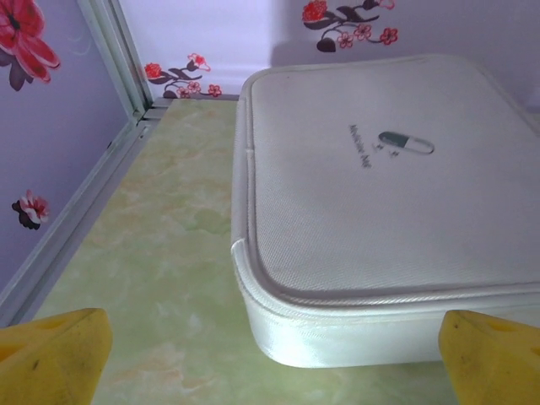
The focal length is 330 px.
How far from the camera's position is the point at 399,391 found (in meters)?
0.215

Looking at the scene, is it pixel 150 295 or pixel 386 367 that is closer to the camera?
pixel 386 367

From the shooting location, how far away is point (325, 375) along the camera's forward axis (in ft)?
0.735

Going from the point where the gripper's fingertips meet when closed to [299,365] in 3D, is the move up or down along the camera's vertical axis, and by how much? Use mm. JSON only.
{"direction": "down", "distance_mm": 81}

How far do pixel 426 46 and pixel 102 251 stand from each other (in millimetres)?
416

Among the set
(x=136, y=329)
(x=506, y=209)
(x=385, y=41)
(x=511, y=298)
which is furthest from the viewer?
(x=385, y=41)

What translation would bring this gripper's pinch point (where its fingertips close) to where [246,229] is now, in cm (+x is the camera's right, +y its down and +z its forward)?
(-1.5, -1.4, 10.5)

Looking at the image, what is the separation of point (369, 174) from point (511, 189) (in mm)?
87

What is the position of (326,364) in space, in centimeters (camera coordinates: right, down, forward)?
(3.8, 10.8, 21.9)

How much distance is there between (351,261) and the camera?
17.7cm

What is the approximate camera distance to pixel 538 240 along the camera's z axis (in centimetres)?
17.7

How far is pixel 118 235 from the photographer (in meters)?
0.316

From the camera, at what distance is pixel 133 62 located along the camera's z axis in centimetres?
46.7

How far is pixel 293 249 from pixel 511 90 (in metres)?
0.393

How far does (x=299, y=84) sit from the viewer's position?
11.78 inches

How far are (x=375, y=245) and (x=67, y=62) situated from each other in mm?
403

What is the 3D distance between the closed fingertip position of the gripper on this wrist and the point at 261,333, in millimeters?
121

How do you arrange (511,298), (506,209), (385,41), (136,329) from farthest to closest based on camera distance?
(385,41) → (136,329) → (506,209) → (511,298)

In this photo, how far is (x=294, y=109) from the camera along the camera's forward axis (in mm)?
276

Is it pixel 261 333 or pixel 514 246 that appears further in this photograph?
pixel 261 333

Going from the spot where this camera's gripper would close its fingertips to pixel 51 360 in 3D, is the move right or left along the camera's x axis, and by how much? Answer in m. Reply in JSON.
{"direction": "left", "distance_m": 0.049}

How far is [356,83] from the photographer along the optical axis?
295mm

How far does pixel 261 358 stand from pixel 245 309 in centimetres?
3.9

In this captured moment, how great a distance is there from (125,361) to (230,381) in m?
0.079

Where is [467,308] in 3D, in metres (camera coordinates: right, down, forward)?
(0.096, 0.051, 0.159)

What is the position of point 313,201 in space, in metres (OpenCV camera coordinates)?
(0.027, -0.001, 0.208)

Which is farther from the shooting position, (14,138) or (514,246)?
(14,138)
